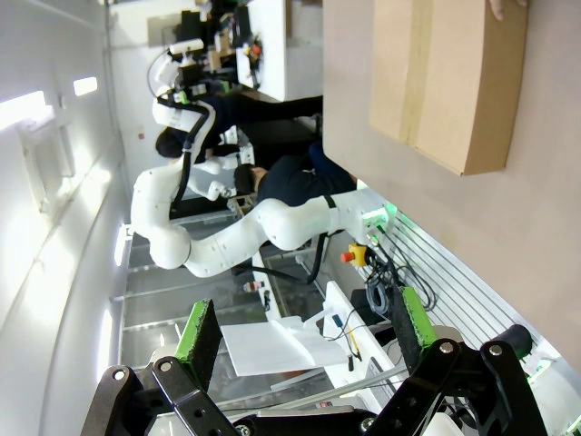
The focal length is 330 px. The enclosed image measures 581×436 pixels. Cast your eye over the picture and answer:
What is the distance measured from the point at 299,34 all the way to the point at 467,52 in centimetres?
145.9

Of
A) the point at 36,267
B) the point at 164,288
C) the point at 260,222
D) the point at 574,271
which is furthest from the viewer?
the point at 164,288

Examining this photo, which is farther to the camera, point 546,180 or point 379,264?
point 379,264

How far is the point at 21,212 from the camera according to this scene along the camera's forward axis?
1717mm

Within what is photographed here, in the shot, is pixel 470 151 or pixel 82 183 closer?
pixel 470 151

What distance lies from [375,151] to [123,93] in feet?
17.902

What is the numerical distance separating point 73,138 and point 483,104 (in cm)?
370.2

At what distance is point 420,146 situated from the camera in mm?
466

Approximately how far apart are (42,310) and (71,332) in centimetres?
43.8

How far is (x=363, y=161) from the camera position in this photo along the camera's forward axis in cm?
84.0

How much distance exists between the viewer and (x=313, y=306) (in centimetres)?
373.7

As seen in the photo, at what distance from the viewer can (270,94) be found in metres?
1.716

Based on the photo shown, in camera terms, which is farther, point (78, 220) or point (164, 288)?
point (164, 288)

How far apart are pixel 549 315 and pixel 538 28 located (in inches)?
16.14

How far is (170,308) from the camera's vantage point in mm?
3757

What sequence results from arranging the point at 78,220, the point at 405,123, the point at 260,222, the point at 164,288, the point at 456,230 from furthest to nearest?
the point at 164,288, the point at 78,220, the point at 260,222, the point at 456,230, the point at 405,123

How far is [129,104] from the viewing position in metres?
4.893

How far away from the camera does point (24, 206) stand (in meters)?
1.781

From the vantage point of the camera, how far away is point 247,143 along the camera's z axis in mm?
2740

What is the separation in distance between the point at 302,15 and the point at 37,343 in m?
2.497

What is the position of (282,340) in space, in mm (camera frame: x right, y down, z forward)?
(-32, 424, 1188)

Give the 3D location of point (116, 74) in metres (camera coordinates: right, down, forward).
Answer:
(-2.955, -2.582, 4.635)

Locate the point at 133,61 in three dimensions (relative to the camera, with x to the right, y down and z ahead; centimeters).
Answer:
(-266.0, -279.3, 466.0)
